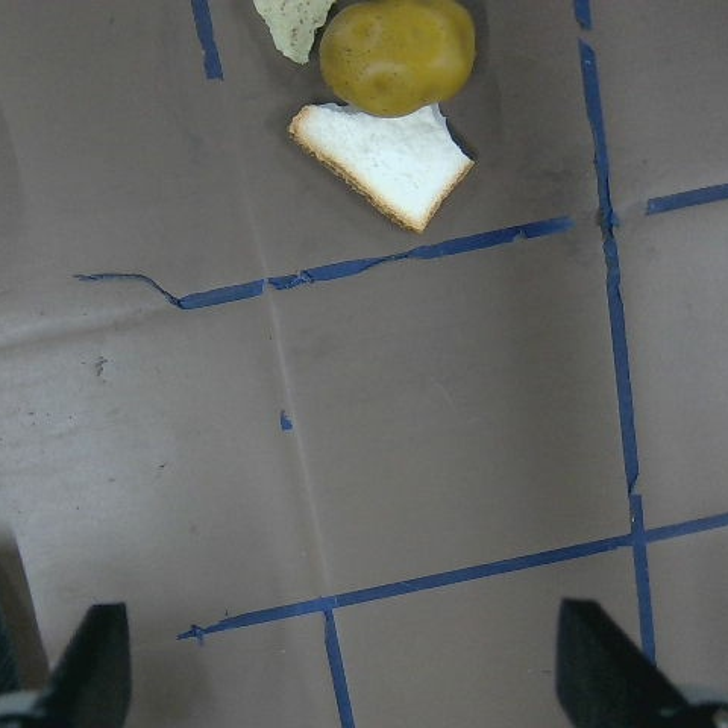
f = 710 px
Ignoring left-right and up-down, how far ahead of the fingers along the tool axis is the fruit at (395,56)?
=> 26.1 centimetres
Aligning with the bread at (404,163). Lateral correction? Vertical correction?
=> Right: 6.1 centimetres, up: 15.3 centimetres
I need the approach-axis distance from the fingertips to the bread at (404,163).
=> 30.8 centimetres
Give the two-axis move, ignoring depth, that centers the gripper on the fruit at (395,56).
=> Right: 4.7 centimetres, up: 20.3 centimetres
